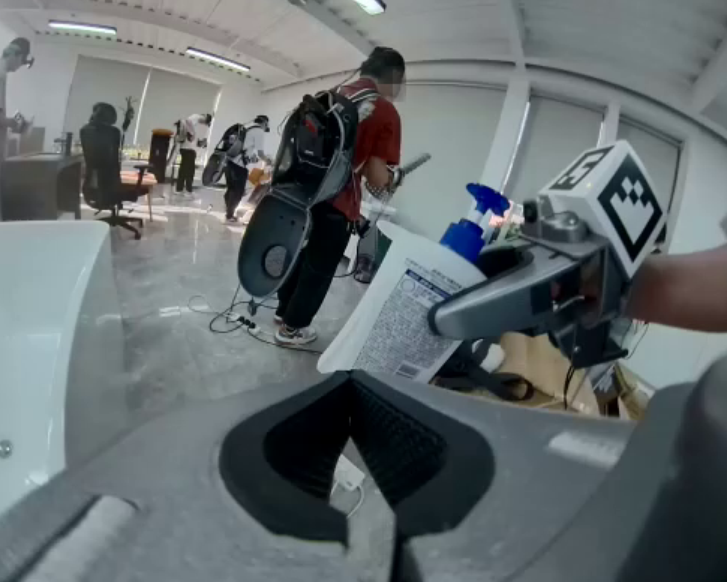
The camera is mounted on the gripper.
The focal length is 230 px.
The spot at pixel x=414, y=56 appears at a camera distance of 6 ft.
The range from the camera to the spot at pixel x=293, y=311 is 4 ft.
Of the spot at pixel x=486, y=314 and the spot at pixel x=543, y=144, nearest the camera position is the spot at pixel x=486, y=314.
